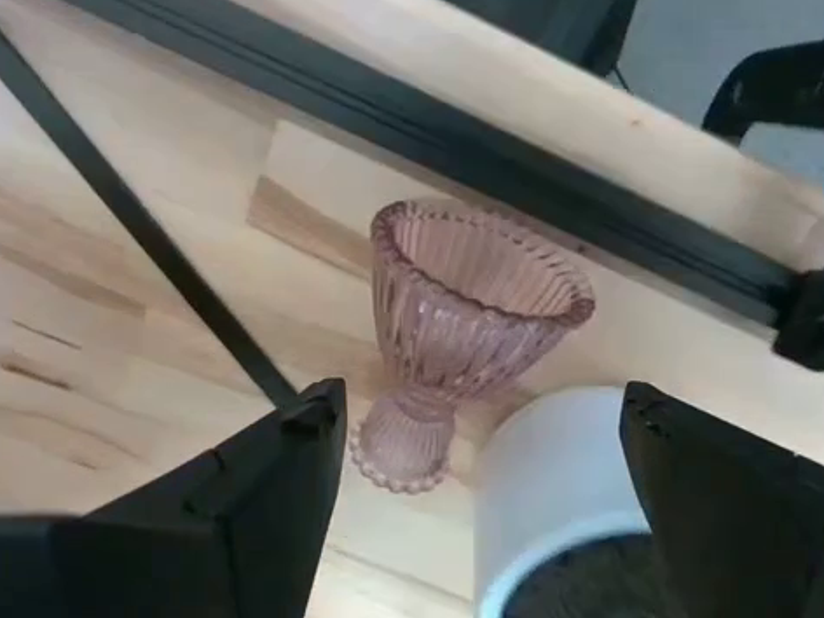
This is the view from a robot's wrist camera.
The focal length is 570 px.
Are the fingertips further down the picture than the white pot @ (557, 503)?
No.
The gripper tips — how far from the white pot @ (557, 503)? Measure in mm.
The distance separating the white pot @ (557, 503) from the fingertips is 86 millimetres.
